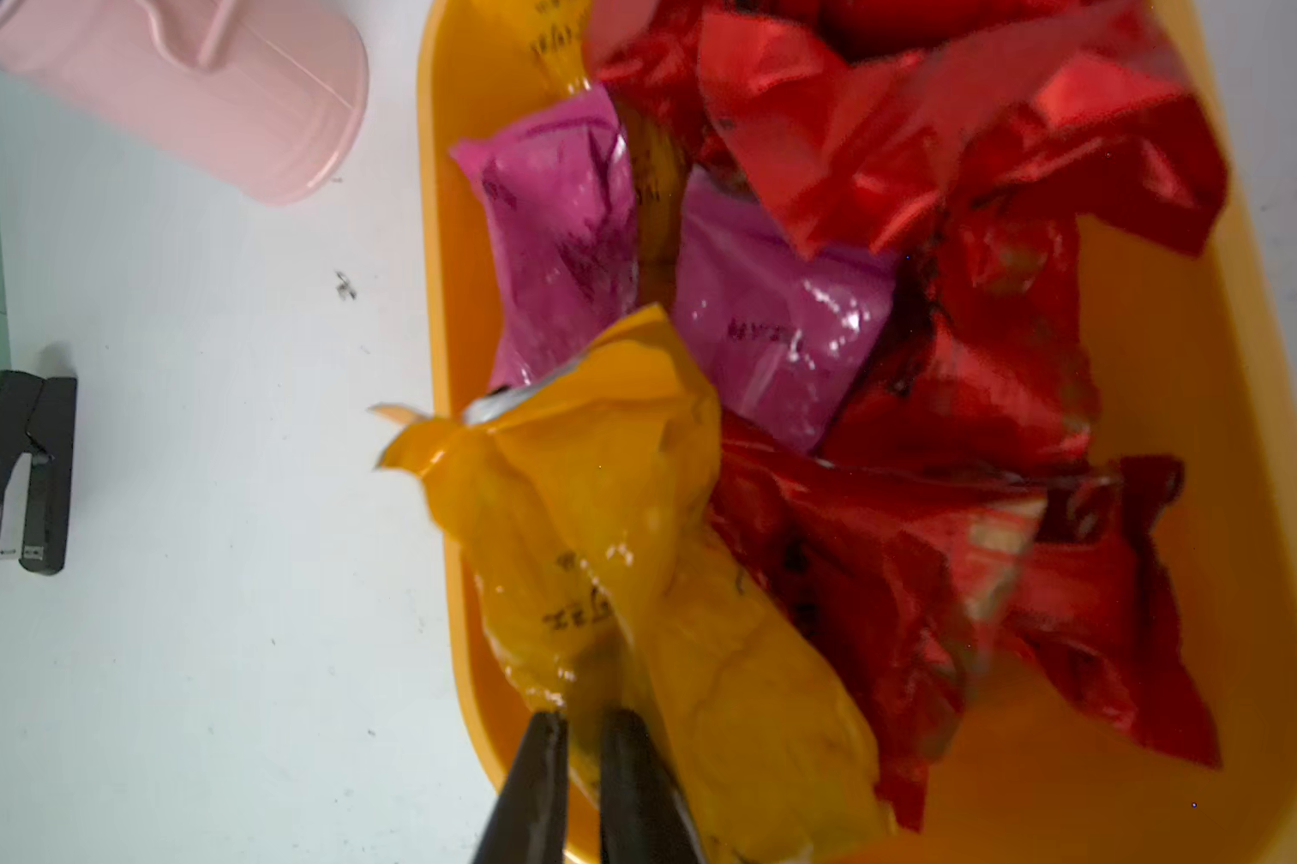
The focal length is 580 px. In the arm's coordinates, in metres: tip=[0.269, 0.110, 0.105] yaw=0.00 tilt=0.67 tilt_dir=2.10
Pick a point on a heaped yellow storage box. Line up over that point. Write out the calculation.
Heaped yellow storage box: pixel (1169, 855)
Spot straight below the gripper: (571, 744)
Offset right in the image ≈ 0.094 m
Offset up in the image ≈ -0.021 m
Image right, in the arm's axes = (cos(yaw), sin(yaw)) = (cos(0.00), sin(0.00)) = (1.000, 0.000)
Image up, in the arm's axes = (-sin(yaw), cos(yaw)) = (0.000, 1.000)
Move = offset right · image right + offset up · image up = 0.094 · (1.000, 0.000) + (-0.021) · (0.000, 1.000) = (0.094, -0.021) m
Goal = tip + move = (0.269, 0.110) + (0.094, -0.021) = (0.363, 0.089) m
Length of the move = √(0.094² + (-0.021)²) = 0.096 m
Lined up to begin with (within 0.02 m)? 0.096 ≥ 0.02, so no
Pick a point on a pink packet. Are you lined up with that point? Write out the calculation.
Pink packet: pixel (552, 179)
Spot straight below the gripper: (571, 744)
Offset right in the image ≈ -0.016 m
Offset up in the image ≈ 0.106 m
Image right, in the arm's axes = (cos(yaw), sin(yaw)) = (cos(0.00), sin(0.00)) = (1.000, 0.000)
Image up, in the arm's axes = (-sin(yaw), cos(yaw)) = (0.000, 1.000)
Move = offset right · image right + offset up · image up = -0.016 · (1.000, 0.000) + 0.106 · (0.000, 1.000) = (-0.016, 0.106) m
Goal = tip + move = (0.269, 0.110) + (-0.016, 0.106) = (0.253, 0.216) m
Length of the move = √((-0.016)² + 0.106²) = 0.107 m
Lined up (within 0.02 m)? 0.107 ≥ 0.02, so no
